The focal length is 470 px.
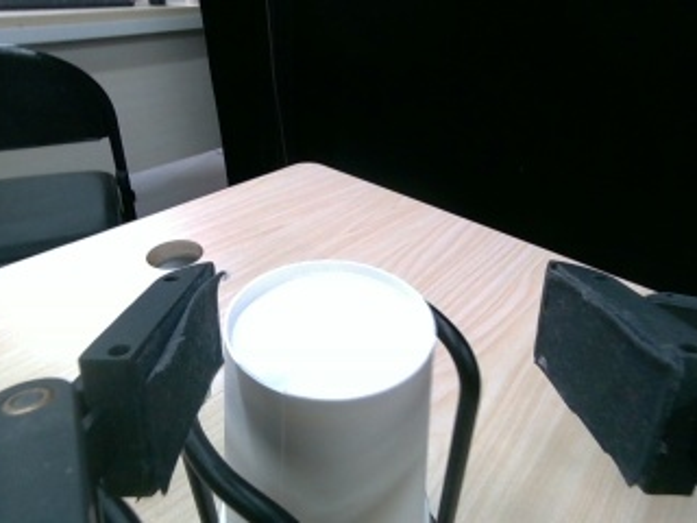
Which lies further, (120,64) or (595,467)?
(120,64)

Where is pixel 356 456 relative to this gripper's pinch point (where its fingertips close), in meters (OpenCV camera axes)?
(-0.005, 0.041, 0.001)

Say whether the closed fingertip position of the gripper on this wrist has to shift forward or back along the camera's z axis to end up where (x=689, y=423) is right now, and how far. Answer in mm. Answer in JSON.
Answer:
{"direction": "back", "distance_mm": 44}

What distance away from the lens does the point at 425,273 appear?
1.346ft

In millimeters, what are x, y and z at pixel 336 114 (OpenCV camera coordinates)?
(-35, -413, 1323)

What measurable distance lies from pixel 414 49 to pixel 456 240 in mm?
793

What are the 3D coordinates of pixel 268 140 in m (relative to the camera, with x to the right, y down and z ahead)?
(-0.242, -0.368, 1.424)

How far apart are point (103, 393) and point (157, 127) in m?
1.59

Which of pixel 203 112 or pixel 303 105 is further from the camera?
pixel 203 112

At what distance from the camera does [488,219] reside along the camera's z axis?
111.4cm

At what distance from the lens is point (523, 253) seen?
1.458ft

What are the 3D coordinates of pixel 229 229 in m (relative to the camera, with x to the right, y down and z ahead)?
(-0.116, -0.031, 0.458)

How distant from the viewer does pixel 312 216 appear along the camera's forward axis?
48.8 centimetres

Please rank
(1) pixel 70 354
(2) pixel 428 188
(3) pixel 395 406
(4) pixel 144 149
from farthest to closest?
(4) pixel 144 149 > (2) pixel 428 188 > (1) pixel 70 354 > (3) pixel 395 406

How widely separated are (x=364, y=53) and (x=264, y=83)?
31.5cm

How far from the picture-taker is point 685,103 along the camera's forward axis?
0.80 metres

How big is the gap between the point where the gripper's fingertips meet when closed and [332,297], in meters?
0.03

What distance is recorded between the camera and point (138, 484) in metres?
0.07

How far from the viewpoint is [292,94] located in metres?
1.38

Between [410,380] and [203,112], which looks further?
[203,112]

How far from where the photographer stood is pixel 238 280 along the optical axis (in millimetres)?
389

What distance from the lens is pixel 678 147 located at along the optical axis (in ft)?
2.72

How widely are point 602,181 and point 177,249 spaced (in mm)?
832

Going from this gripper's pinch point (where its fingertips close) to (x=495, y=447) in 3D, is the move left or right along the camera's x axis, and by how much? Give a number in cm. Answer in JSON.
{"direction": "right", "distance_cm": 7.6}

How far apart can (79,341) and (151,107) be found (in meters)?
1.31

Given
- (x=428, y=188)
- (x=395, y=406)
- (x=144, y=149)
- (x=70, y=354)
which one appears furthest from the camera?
(x=144, y=149)

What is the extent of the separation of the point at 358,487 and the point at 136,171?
1573mm
